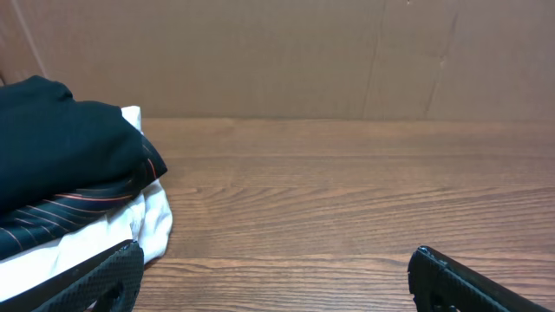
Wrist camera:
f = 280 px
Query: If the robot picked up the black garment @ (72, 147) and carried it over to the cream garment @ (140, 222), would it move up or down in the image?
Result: Down.
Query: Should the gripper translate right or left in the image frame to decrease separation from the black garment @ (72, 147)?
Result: Left.
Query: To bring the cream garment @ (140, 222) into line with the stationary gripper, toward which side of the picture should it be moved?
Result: Right.
